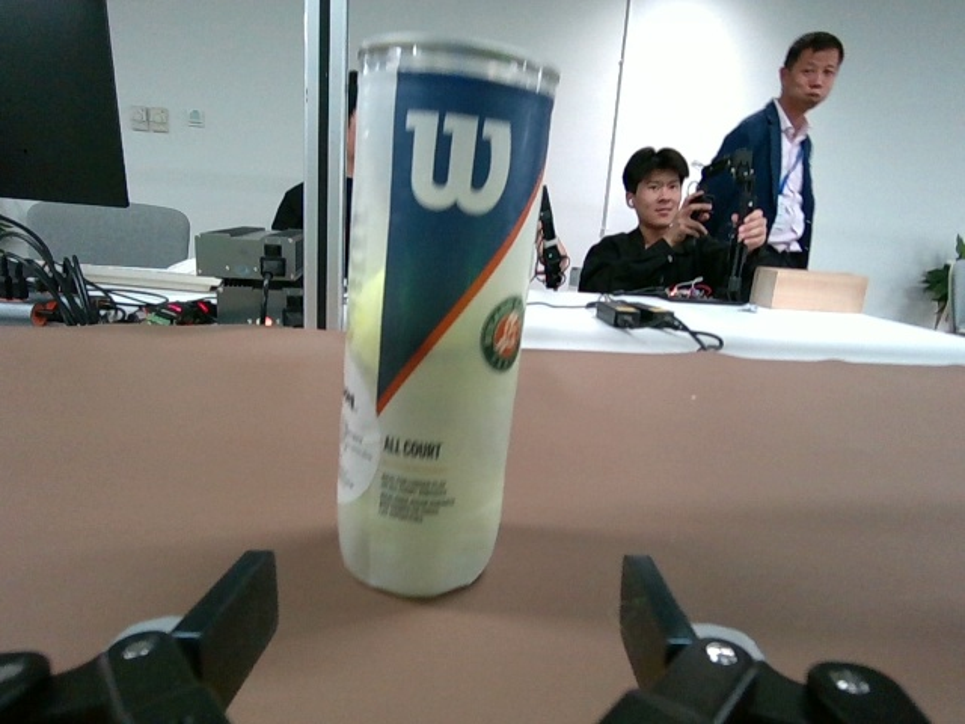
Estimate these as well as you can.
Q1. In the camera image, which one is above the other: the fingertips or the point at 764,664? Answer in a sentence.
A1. In the camera image, the fingertips are above the point at 764,664.

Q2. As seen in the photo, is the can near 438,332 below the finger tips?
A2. No.

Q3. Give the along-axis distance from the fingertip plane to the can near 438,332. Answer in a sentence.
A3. The forward offset of the can near 438,332 from the gripper's fingertips along the tool axis is 5.5 cm.

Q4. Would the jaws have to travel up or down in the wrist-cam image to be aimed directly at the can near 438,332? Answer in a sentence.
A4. To face the can near 438,332 head-on, the arm should shift in its camera frame up.

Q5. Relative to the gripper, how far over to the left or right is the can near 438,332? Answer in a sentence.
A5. The side offset from the fingertips to the can near 438,332 works out to 0.8 cm left.

